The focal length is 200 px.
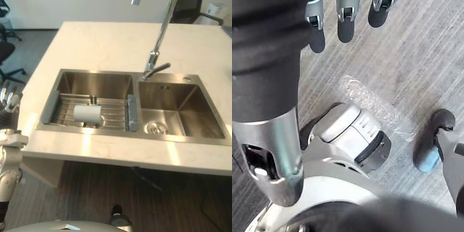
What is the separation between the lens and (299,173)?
0.08 m

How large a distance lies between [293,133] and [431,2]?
0.71 meters

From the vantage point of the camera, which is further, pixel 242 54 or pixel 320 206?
pixel 320 206

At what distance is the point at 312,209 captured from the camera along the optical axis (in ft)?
0.46

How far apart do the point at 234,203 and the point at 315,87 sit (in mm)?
460

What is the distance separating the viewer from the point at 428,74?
2.185 feet

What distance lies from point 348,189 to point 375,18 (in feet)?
0.50

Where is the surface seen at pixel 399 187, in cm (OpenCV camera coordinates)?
(16.0, 22.6, 66.9)

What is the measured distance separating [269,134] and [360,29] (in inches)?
24.51

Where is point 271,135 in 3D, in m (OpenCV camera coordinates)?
(-0.024, 0.006, 0.061)

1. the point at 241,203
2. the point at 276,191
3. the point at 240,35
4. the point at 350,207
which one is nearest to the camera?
the point at 240,35

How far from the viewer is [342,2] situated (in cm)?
16.4

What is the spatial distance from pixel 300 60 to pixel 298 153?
572 mm

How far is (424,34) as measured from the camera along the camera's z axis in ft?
2.15

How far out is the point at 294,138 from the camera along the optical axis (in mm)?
70

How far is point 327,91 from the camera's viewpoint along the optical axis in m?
0.62

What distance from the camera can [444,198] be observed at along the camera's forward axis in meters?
0.69

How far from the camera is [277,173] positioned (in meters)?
0.07

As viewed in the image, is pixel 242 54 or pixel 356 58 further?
pixel 356 58

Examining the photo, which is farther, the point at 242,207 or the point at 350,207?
the point at 242,207

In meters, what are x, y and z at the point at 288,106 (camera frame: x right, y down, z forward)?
(-0.019, -0.003, 0.063)

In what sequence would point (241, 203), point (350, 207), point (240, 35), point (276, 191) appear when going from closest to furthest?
1. point (240, 35)
2. point (276, 191)
3. point (350, 207)
4. point (241, 203)

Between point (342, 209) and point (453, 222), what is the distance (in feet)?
0.19
